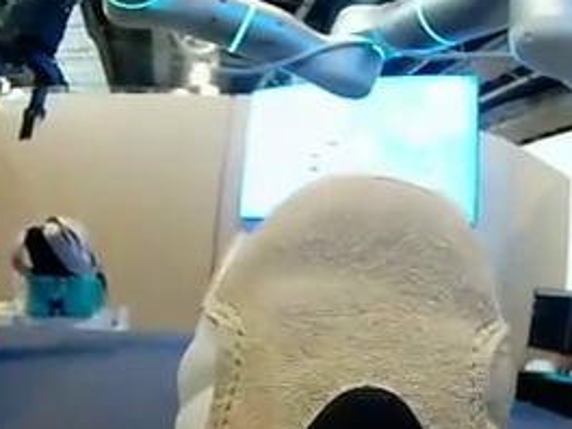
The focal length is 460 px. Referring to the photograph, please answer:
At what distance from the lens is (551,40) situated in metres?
0.391

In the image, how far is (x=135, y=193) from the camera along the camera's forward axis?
7.651 ft

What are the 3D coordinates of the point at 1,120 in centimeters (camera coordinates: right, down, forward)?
(-172.4, -70.3, 240.7)

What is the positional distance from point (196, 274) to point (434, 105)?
138.6 cm

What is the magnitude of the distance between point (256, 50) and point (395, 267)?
0.721 m

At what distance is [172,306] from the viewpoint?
2260mm

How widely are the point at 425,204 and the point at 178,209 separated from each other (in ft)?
7.656

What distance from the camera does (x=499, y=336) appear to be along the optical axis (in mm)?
60

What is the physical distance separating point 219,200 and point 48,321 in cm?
103.6

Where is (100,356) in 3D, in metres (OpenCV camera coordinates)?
(-0.253, 0.176, 0.562)

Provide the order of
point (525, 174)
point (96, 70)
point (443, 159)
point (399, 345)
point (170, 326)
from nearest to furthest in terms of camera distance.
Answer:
point (399, 345)
point (443, 159)
point (170, 326)
point (525, 174)
point (96, 70)

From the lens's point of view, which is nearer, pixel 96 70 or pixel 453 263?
pixel 453 263

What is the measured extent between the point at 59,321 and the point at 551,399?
2.379 metres

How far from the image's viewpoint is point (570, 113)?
3709mm

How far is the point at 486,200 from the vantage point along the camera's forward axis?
2333mm

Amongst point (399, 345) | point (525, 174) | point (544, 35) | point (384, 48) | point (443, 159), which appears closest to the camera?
point (399, 345)

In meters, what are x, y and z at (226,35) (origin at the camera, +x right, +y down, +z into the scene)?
(-0.098, -0.295, 0.704)

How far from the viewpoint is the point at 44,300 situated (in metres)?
1.690

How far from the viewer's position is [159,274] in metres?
2.279

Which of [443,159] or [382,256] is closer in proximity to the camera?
[382,256]

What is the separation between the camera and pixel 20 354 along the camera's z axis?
1.707 ft

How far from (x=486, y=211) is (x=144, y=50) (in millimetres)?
4583

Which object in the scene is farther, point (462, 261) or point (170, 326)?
point (170, 326)
